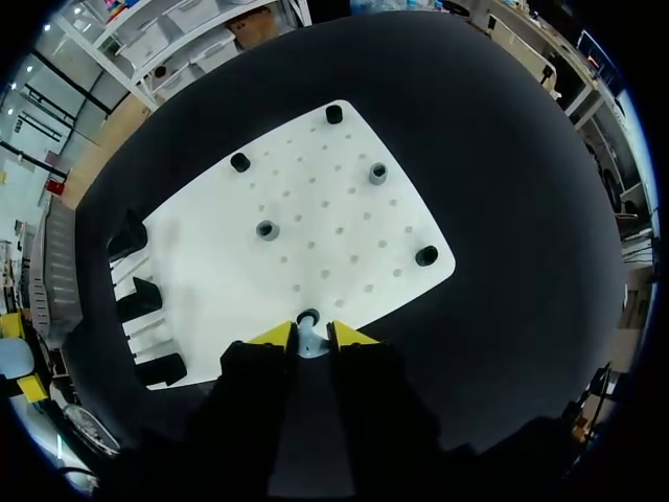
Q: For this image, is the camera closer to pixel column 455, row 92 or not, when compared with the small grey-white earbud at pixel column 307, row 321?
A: no
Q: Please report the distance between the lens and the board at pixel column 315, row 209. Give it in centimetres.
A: 14.2
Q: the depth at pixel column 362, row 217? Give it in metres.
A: 0.138
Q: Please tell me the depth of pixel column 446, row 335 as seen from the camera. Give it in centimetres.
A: 12.3
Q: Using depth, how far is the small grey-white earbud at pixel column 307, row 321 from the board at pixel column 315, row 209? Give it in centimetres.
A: 7.0
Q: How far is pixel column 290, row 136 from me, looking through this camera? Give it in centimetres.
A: 15.5
